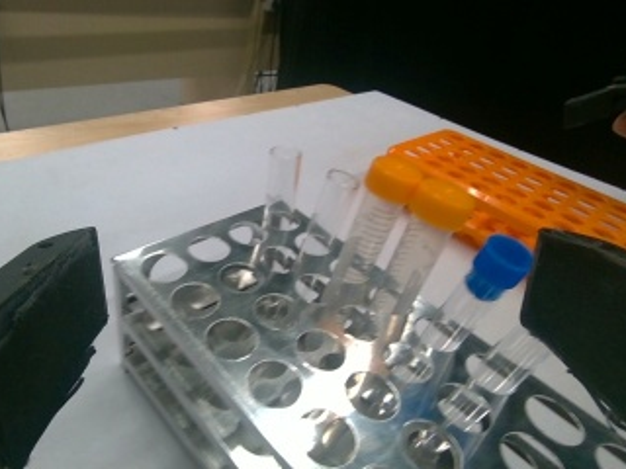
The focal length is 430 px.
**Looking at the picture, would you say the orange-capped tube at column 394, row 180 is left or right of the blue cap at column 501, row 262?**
Left

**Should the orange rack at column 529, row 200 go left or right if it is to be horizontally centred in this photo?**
Left

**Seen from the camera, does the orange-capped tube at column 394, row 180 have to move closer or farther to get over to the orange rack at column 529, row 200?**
Farther

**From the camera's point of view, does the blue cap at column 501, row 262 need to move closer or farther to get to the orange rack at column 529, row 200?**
Farther

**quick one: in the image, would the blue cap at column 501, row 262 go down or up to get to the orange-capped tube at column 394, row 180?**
Up

